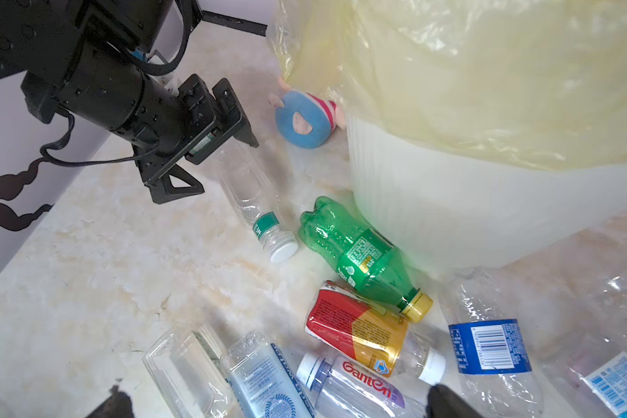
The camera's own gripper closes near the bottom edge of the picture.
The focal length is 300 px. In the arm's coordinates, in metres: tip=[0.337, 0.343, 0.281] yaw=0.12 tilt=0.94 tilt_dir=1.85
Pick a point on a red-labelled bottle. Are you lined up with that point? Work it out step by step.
Red-labelled bottle: at (359, 331)
Going straight down, the gripper lands at: (326, 394)
Offset right in the picture ≈ 0.036 m
Offset up in the picture ≈ 0.051 m
Picture right, in the arm's axes = (cos(yaw), sin(yaw)) = (cos(0.12), sin(0.12)) = (0.993, 0.120)
Picture up, in the arm's axes = (-sin(yaw), cos(yaw)) = (-0.120, 0.993)
Move = offset right × picture right + offset up × picture up = 0.036 × (0.993, 0.120) + 0.051 × (-0.120, 0.993) = (0.030, 0.055) m
Goal = tip + move = (0.337, 0.343) + (0.030, 0.055) = (0.367, 0.398) m
Length of the move = √(0.030² + 0.055²) = 0.063 m
Lined up (within 0.02 m)? 0.063 ≥ 0.02, so no
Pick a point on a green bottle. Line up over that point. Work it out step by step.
Green bottle: at (359, 250)
Going straight down, the gripper lands at: (326, 394)
Offset right in the picture ≈ 0.045 m
Offset up in the picture ≈ 0.125 m
Picture right, in the arm's axes = (cos(yaw), sin(yaw)) = (cos(0.12), sin(0.12)) = (0.993, 0.120)
Picture up, in the arm's axes = (-sin(yaw), cos(yaw)) = (-0.120, 0.993)
Move = offset right × picture right + offset up × picture up = 0.045 × (0.993, 0.120) + 0.125 × (-0.120, 0.993) = (0.030, 0.130) m
Goal = tip + move = (0.337, 0.343) + (0.030, 0.130) = (0.367, 0.473) m
Length of the move = √(0.030² + 0.130²) = 0.133 m
Lined up before moving (within 0.02 m)? 0.133 ≥ 0.02, so no
